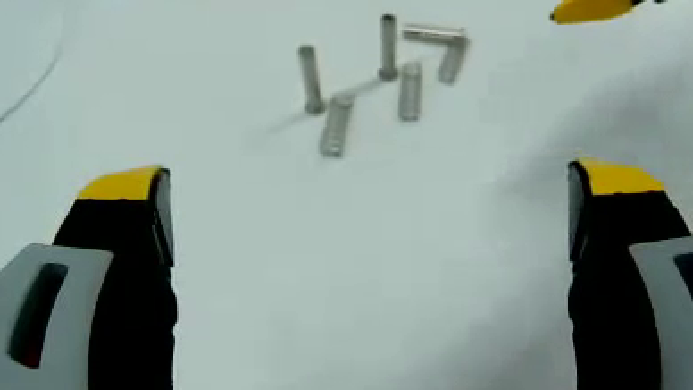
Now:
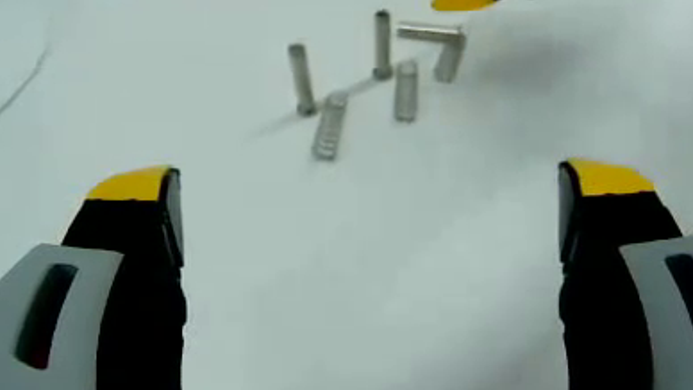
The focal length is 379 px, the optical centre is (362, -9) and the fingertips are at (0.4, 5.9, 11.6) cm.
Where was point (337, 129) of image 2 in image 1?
[343, 128]
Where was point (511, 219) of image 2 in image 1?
[512, 218]
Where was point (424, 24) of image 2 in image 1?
[428, 26]
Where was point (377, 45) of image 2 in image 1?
[383, 47]
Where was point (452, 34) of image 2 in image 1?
[456, 37]
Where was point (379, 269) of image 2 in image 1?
[381, 261]
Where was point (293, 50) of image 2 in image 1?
[303, 52]
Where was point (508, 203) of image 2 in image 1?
[509, 202]
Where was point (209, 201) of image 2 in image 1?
[218, 196]
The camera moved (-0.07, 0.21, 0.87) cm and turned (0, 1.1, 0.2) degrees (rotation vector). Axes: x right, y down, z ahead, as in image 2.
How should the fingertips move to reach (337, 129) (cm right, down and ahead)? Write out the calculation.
Same point in image 1: (343, 128)
Lens distortion: small
With the camera's turn undone = (343, 128) rotated by (0, -1.1, -0.2) degrees = (336, 128)
Disparity in x = 336 − 337 = -1 px, too small to triangulate
Estimated depth ≈ 25.0 cm
Right of the camera ≈ -1.8 cm
Down from the camera ≈ 9.6 cm
From the fingertips = (right, down, depth) − fingertips = (-1.8, 9.6, 25.0) − (0.4, 5.9, 11.6) = (-2.2, 3.7, 13.4) cm
Would closing now pinch that exact spot? no
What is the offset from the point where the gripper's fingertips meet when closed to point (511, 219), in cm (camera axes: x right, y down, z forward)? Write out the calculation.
Same point in image 1: (512, 218)
Lens distortion: too large to triangulate
Estimated depth ≈ 18.1 cm
Right of the camera ≈ 8.8 cm
Down from the camera ≈ 13.3 cm
From the fingertips = (right, down, depth) − fingertips = (8.8, 13.3, 18.1) − (0.4, 5.9, 11.6) = (8.4, 7.4, 6.5) cm
Would closing now pinch that exact spot? no
